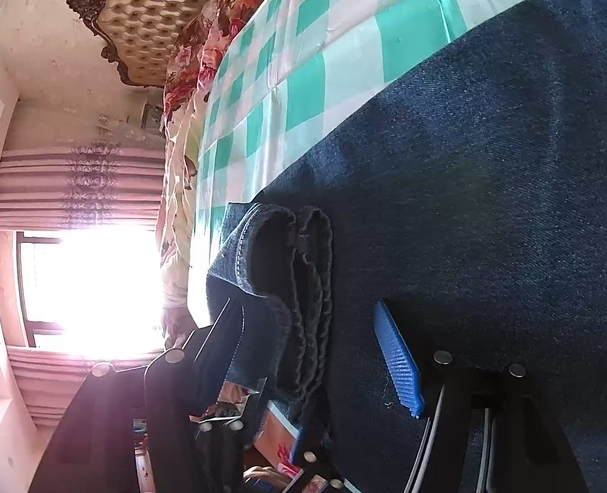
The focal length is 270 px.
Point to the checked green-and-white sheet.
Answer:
(328, 60)

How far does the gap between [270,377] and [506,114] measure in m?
0.196

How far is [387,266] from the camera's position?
0.117 m

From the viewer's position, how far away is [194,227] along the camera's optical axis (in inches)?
22.04

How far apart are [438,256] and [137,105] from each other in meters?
2.994

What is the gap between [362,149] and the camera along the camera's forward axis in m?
0.123

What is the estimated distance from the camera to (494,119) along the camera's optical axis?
6.7 centimetres

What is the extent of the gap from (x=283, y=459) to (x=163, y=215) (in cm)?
129.6

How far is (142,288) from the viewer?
2114 millimetres

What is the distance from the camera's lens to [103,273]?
75.11 inches

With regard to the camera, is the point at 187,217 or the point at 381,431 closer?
the point at 381,431

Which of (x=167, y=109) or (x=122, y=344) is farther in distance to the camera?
(x=122, y=344)

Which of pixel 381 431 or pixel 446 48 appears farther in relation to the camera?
pixel 381 431

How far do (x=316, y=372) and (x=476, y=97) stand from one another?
170 mm

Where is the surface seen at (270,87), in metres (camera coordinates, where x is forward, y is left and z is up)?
(0.257, 0.038, 0.176)

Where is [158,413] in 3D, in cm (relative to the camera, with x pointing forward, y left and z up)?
(5.7, 4.2, -4.8)

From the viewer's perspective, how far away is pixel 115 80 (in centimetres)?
158.6

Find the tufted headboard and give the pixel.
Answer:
(156, 8)

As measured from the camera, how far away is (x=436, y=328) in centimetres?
9.2
